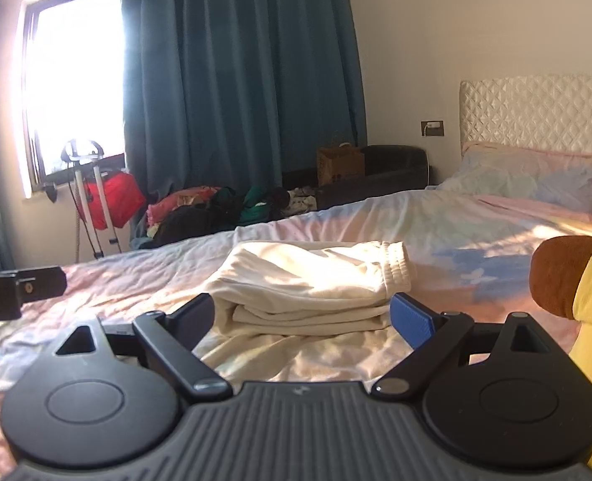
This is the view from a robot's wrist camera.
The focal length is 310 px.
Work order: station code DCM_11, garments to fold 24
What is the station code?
DCM_11
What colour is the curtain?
The curtain is dark blue.
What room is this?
It is a bedroom, seen from over the bed.
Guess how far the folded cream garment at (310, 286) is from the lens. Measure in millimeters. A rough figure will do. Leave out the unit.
494
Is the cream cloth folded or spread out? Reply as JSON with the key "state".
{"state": "folded"}
